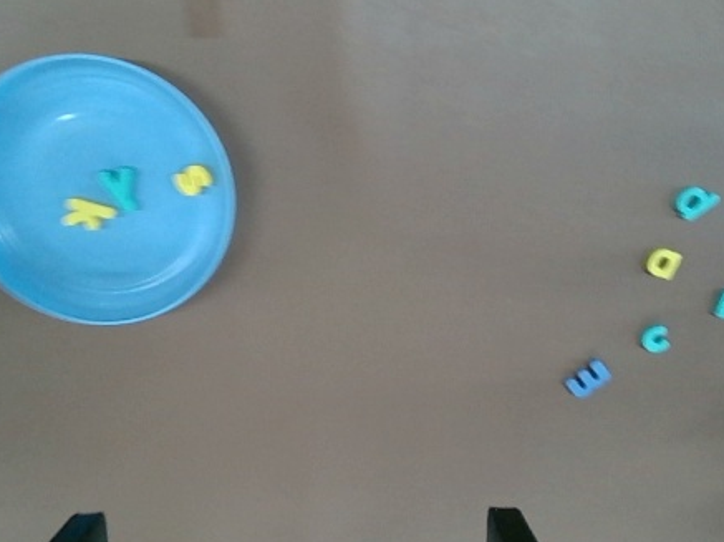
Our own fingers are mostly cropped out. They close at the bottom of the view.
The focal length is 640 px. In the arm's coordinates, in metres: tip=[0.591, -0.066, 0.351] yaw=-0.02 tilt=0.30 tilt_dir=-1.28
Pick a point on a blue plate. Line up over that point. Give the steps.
Blue plate: at (35, 140)
Spot straight below the gripper: (283, 193)
Error right in the image ≈ -0.176 m
Error up in the image ≈ 0.048 m
Image right, in the arm's axes = (cos(yaw), sin(yaw)) = (cos(-0.02), sin(-0.02)) = (1.000, -0.020)
Image up, in the arm's axes = (-sin(yaw), cos(yaw)) = (0.020, 1.000)
Move = error right * image right + error up * image up = -0.176 * (1.000, -0.020) + 0.048 * (0.020, 1.000) = (-0.175, 0.052) m
New position = tip + move = (0.591, -0.066) + (-0.175, 0.052) = (0.416, -0.014) m
Length of the move = sqrt((-0.175)^2 + 0.052^2) = 0.183 m
Lined up before the move (within 0.02 m)? 0.183 >= 0.02, so no
